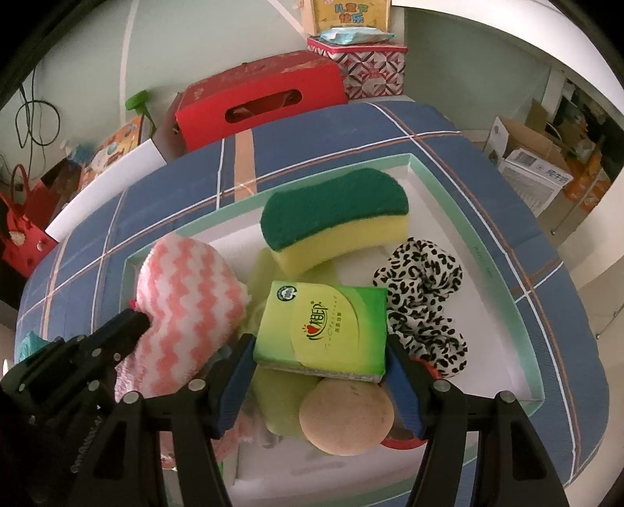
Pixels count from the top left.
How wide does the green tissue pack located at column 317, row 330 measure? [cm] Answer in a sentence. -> The green tissue pack located at column 317, row 330 is approximately 6.0 cm in width.
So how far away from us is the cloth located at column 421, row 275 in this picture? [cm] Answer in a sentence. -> The depth of the cloth located at column 421, row 275 is 13.4 cm.
